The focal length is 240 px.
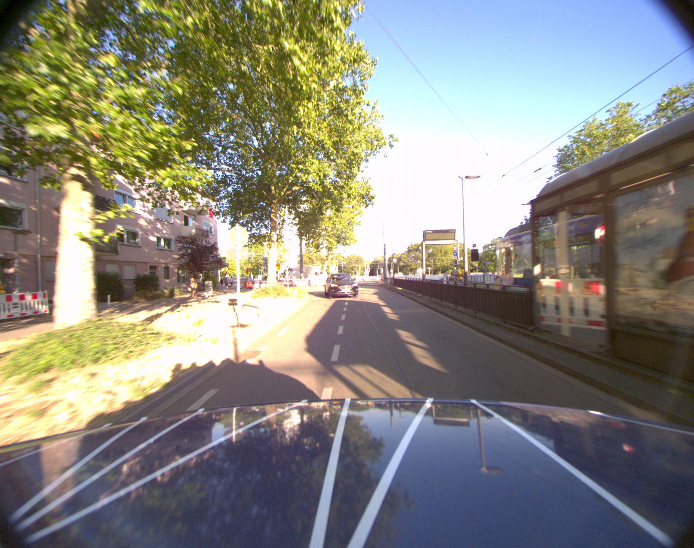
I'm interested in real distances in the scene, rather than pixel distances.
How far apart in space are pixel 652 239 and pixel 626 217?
1.42 ft

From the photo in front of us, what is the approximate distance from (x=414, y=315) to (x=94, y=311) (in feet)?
53.6

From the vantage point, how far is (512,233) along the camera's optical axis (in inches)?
383

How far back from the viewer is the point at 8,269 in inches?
513

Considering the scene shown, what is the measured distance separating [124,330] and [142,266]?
21098mm

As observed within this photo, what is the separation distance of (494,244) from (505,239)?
0.94 metres

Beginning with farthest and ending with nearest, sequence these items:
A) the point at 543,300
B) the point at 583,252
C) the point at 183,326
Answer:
the point at 183,326, the point at 583,252, the point at 543,300

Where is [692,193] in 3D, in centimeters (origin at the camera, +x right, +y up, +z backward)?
(350, 85, -248)

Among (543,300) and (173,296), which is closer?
(543,300)

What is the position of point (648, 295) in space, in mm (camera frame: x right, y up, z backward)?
(3530, -217, -2862)

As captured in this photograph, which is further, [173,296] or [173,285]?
[173,285]

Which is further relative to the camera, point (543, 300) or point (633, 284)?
point (543, 300)

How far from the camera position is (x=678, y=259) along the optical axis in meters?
2.58

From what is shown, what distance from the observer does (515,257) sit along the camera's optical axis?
30.4 ft

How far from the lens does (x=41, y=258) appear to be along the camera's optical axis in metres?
14.2

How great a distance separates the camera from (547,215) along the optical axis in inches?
172

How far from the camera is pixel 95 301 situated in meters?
15.7

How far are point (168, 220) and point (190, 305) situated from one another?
15067 millimetres

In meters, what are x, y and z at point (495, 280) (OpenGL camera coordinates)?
(6.56, -0.16, -10.87)

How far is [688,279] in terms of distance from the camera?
2495 millimetres

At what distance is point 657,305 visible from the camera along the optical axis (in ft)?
9.09

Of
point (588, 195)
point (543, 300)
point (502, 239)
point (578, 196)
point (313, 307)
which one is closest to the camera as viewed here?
point (588, 195)

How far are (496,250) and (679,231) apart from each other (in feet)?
28.7
